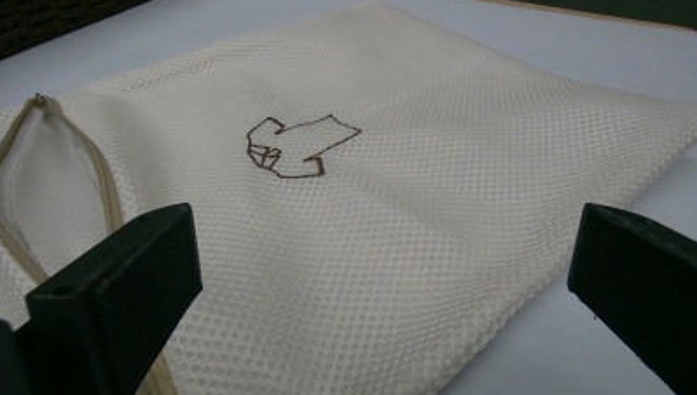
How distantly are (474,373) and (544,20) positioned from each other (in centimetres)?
35.4

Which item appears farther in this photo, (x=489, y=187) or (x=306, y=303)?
(x=489, y=187)

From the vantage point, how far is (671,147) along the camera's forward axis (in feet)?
0.654

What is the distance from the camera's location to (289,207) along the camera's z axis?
0.192 meters

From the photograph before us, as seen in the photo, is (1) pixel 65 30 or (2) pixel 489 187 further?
(1) pixel 65 30

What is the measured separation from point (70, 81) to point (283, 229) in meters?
0.240

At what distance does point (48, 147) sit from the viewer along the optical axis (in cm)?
22.4

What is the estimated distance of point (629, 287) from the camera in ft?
0.249

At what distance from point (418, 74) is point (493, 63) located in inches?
2.30

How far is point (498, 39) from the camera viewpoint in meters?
0.335

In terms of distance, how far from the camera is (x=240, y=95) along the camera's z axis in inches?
10.49

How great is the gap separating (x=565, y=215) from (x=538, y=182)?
0.025m

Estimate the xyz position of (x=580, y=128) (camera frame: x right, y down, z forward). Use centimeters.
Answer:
(13.5, -4.0, 21.9)

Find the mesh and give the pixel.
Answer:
(385, 222)

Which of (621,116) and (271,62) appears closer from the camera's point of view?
(621,116)

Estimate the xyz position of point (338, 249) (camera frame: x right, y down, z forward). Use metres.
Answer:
(-0.005, 0.024, 0.175)

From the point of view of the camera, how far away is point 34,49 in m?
0.330

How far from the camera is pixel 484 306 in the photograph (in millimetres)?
151
